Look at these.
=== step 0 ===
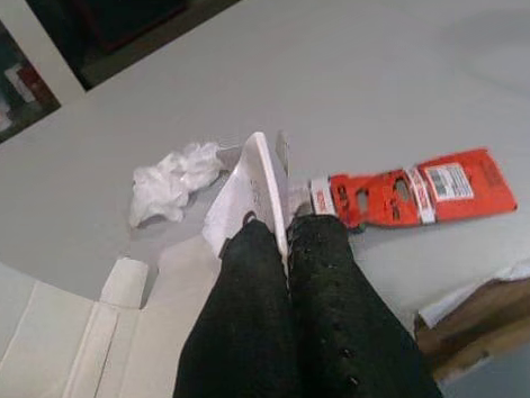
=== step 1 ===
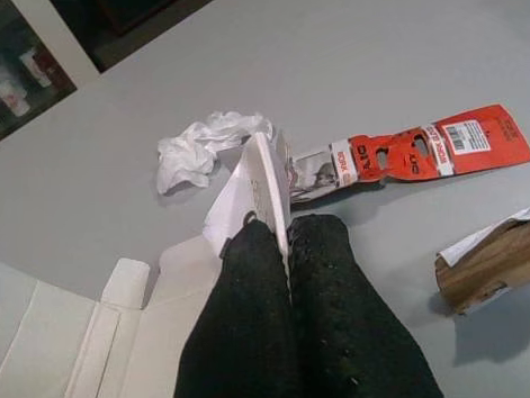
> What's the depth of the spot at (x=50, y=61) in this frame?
It's 102.8 cm away.
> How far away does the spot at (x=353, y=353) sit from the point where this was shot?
About 6.1 cm from the camera.
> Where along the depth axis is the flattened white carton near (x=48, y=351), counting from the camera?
Estimated at 18.0 cm.
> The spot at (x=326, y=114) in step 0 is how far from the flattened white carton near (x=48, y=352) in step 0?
The distance is about 25.4 cm.
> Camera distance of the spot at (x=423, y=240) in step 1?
I'd estimate 22.7 cm.
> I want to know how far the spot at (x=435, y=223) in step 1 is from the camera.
The depth is 23.2 cm.
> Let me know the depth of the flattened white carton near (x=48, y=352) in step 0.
That's 17.8 cm.
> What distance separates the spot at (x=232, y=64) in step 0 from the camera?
The spot at (x=232, y=64) in step 0 sits about 49.2 cm away.
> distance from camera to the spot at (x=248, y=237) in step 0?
Looks like 8.3 cm.
